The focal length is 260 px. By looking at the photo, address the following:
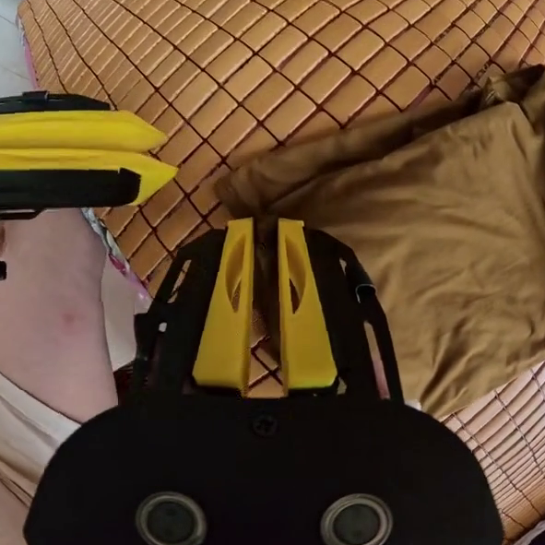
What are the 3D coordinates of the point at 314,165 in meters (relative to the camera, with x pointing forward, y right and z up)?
(0.154, 0.028, 0.067)

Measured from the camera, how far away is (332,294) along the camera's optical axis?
0.083 meters

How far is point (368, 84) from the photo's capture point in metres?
0.140

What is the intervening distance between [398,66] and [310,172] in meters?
0.108

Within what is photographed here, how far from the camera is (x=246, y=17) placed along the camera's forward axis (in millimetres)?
143

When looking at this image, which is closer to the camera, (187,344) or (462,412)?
(187,344)

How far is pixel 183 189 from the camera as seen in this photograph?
0.576 ft

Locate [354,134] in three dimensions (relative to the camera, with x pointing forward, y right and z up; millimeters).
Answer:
(144, 54, 86)

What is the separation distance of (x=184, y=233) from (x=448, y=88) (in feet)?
0.738

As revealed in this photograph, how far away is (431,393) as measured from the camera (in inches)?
6.28

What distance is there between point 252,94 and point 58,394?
0.331m

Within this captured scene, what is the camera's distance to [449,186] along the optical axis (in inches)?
5.14

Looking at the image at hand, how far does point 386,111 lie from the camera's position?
0.142 meters

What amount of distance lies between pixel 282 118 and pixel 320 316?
14.1 cm

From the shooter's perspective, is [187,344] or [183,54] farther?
[183,54]

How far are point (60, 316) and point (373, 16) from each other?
401 mm

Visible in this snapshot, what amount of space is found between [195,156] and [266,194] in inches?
2.50

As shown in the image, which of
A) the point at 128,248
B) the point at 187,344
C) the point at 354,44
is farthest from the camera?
the point at 128,248

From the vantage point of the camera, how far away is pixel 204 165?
0.558 feet

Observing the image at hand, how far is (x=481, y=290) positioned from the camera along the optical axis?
141 millimetres

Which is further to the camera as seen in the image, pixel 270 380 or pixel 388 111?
pixel 270 380

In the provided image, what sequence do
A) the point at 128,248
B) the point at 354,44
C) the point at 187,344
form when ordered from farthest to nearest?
the point at 128,248, the point at 354,44, the point at 187,344

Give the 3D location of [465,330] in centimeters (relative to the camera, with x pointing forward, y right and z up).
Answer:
(14.7, 12.8, -4.4)
